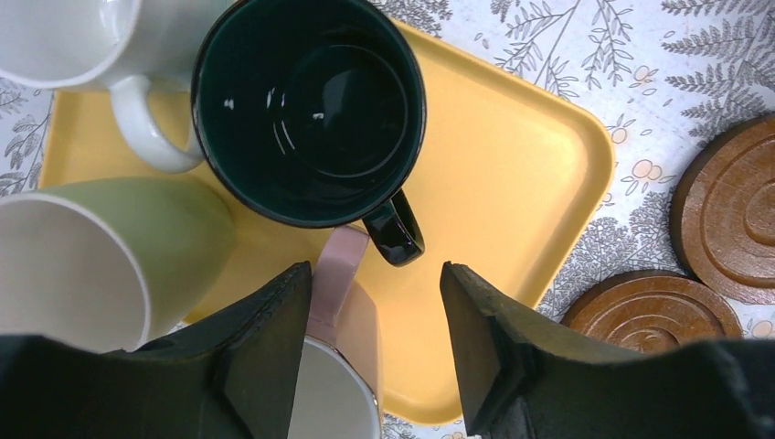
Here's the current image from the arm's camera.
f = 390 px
distance, fingertips to the white cup seen at (74, 37) (mm) = 194
distance, fingertips to the yellow tray seen at (511, 182) (mm) = 116
the dark green cup seen at (310, 100) offset from gripper (L/R) (mm) = left: 37
